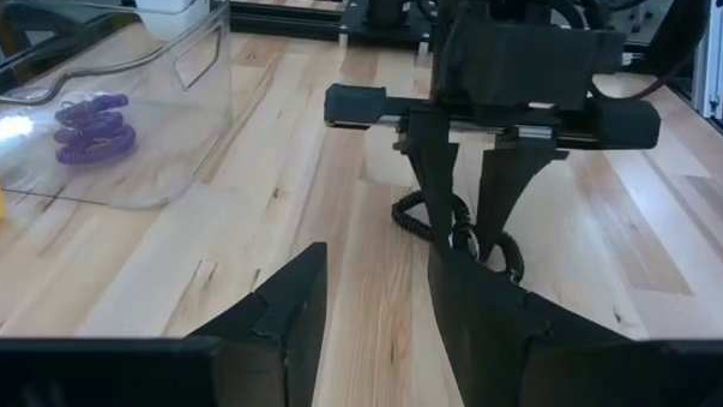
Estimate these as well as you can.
Question: Placing a thin print of this photo face up on a lightbox and looking down, which side would the purple spring keychain at [91, 141] appear on: left or right?
Answer: left

Question: To crop the black coil at [464, 232] out of this picture while leaving the purple spring keychain at [91, 141] in, which edge, right or left, should the crop come from?
Answer: right

